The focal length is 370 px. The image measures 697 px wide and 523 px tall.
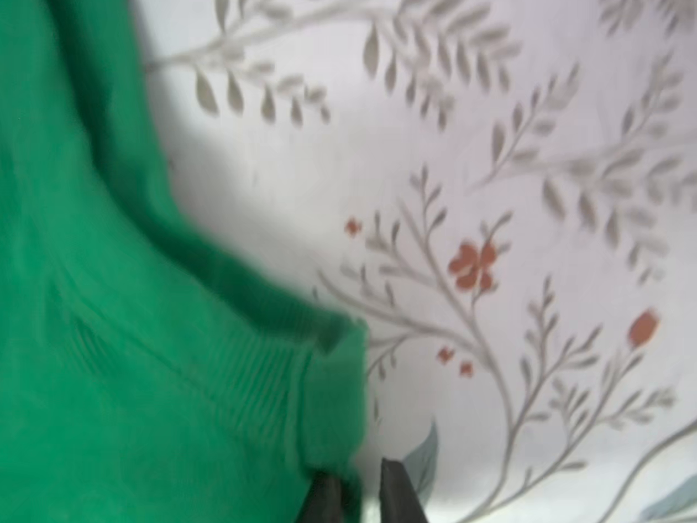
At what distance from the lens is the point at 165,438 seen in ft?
0.31

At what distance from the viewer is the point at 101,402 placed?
0.10 metres

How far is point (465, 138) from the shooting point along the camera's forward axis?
0.09 meters

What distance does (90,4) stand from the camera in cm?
9.2

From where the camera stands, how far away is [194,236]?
96 mm

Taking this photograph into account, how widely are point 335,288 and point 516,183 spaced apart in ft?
0.17

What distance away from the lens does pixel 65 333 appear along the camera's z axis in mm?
94

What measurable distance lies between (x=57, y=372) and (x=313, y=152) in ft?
0.27

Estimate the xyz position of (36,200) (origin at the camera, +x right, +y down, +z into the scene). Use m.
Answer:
(-0.074, -0.013, 0.091)

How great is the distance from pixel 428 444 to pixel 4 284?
115mm

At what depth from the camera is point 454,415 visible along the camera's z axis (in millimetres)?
98

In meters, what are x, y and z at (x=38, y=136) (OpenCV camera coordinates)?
(-0.072, -0.027, 0.090)

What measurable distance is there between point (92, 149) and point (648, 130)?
0.14 m

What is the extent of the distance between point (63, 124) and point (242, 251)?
49 millimetres

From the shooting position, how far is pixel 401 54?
0.09 metres

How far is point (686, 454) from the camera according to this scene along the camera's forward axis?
9.6 cm

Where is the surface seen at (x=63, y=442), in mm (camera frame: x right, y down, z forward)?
(-72, 43, 96)

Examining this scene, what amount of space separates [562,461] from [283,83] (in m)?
0.12
